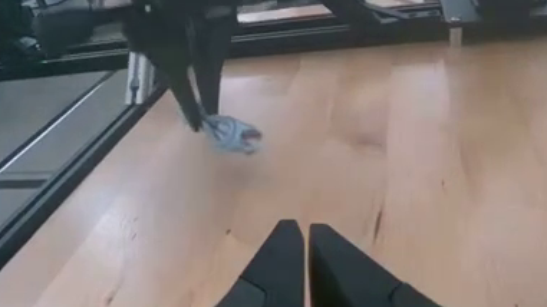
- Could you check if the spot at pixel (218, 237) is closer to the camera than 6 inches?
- No
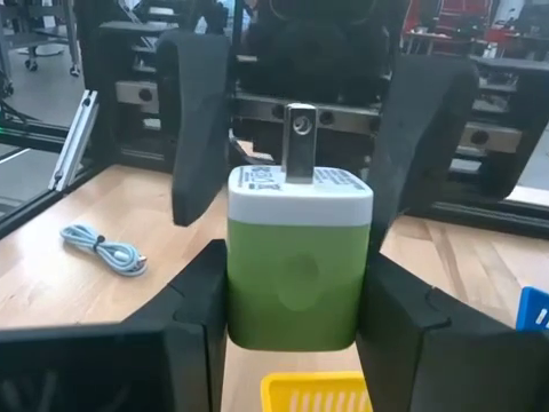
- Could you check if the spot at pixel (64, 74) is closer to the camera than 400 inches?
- Yes
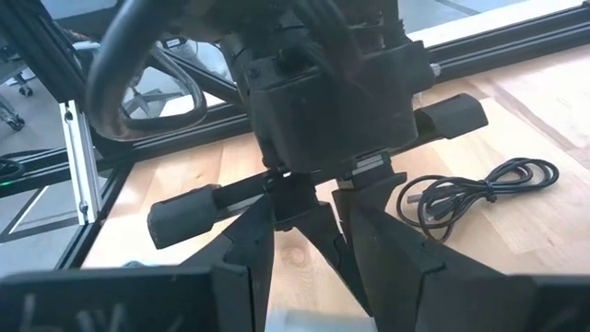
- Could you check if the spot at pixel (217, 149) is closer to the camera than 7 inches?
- No
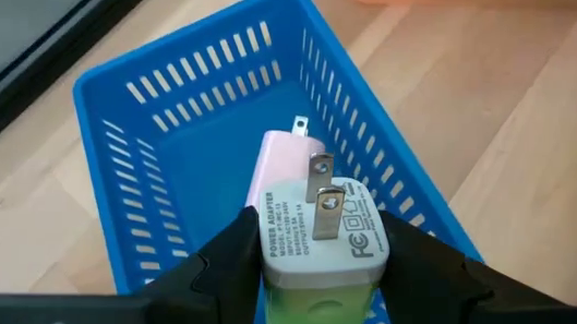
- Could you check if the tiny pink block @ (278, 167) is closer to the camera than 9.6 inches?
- Yes
